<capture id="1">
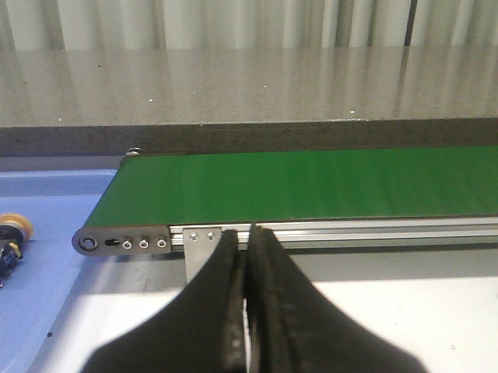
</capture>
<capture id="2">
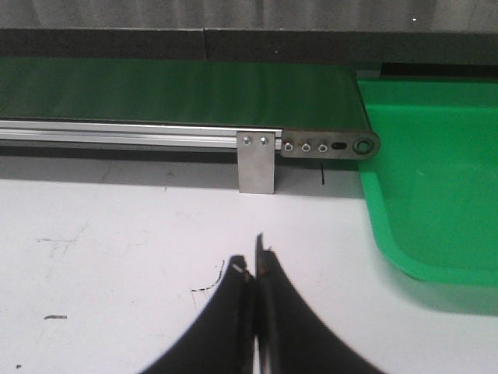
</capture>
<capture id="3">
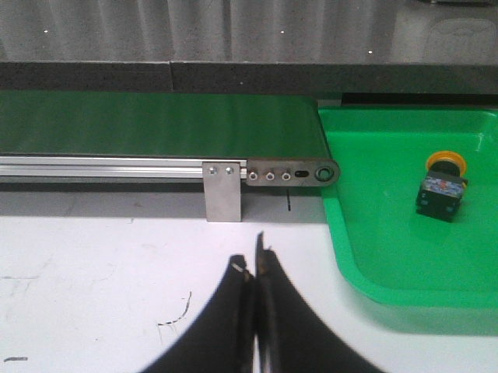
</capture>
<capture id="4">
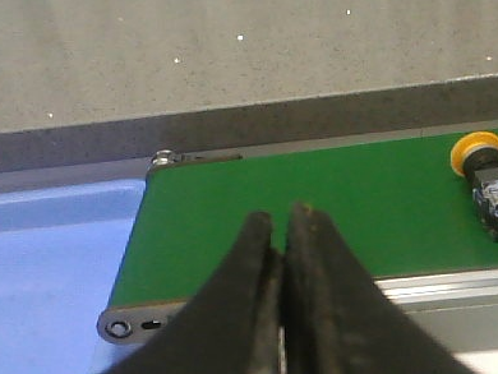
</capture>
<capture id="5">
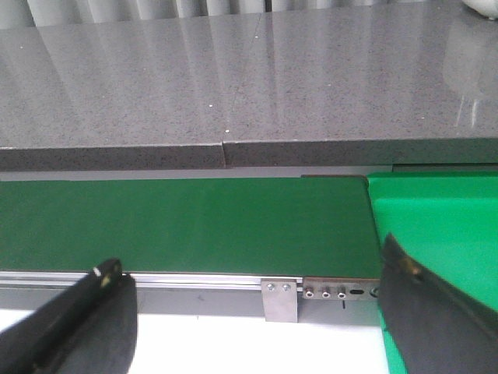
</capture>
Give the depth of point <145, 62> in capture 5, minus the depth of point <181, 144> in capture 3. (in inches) 16.5
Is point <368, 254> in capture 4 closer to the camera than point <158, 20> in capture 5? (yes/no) Yes.
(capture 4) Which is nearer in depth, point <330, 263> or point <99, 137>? point <330, 263>
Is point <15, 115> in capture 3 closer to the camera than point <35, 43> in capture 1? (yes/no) Yes.
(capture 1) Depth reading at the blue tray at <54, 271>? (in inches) 14.9
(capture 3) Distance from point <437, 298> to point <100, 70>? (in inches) 17.6
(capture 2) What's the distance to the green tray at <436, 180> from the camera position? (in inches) 14.7
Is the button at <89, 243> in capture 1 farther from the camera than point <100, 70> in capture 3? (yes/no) No.
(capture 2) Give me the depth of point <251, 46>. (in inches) 19.0
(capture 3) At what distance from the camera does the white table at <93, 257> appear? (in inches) 13.1
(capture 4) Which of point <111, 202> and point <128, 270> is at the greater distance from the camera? point <111, 202>
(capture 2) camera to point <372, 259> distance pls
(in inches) 11.8
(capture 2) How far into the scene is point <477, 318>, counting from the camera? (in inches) 10.1
